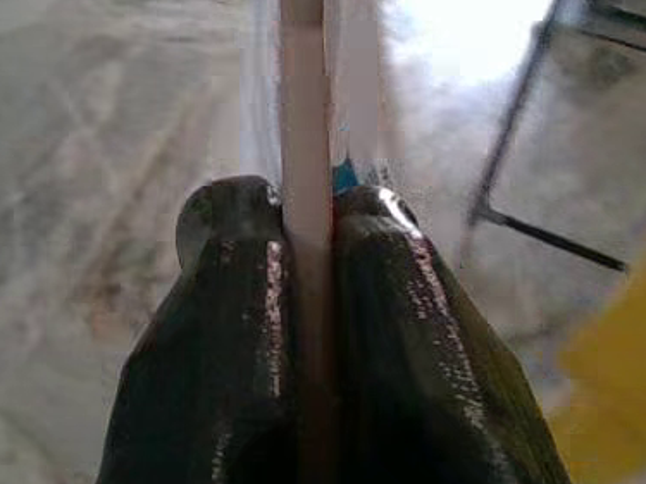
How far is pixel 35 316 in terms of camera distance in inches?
37.16

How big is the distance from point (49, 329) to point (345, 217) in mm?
937

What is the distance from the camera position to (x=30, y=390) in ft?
2.866

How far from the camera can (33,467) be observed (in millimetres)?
818

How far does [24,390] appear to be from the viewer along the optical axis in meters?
0.873

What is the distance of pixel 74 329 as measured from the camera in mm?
935

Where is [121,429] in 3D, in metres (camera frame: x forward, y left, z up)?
(0.065, 0.019, -0.017)

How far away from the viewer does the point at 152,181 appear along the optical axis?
3.721ft

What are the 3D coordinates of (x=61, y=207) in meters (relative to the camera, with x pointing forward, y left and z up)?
(1.080, 0.415, 0.055)

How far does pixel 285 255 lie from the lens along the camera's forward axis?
0.075 meters

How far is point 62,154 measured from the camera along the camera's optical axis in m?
1.164

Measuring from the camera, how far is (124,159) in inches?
45.99

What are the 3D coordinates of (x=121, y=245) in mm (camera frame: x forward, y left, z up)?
(1038, 304, -5)
